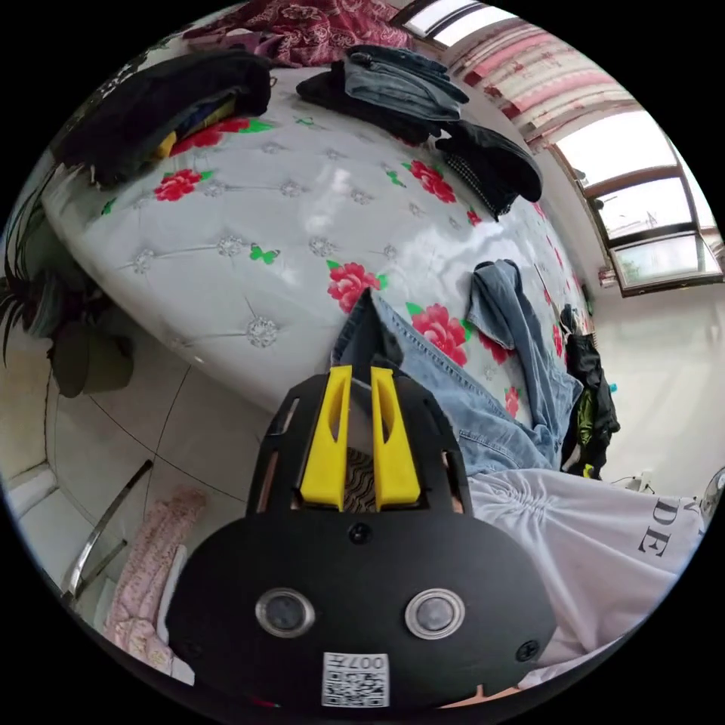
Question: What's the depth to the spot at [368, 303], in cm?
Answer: 43.9 centimetres or so.

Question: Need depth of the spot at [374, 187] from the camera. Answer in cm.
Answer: Close to 50.2 centimetres.

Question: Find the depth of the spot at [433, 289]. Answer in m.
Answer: The depth is 0.558 metres.

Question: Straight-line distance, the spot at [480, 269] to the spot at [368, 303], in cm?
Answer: 47.2 centimetres or so.

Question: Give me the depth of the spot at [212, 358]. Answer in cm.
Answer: 31.9 centimetres from the camera.

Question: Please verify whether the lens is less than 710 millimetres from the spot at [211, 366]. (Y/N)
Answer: Y.

